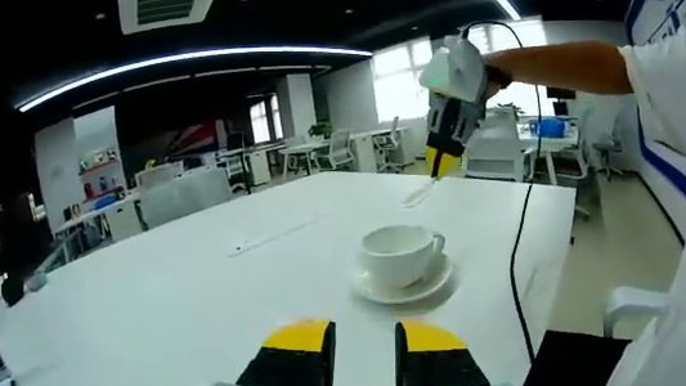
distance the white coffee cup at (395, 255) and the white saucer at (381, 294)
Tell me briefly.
Around 6.4 centimeters.
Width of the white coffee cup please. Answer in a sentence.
That'd be about 9.9 centimeters.
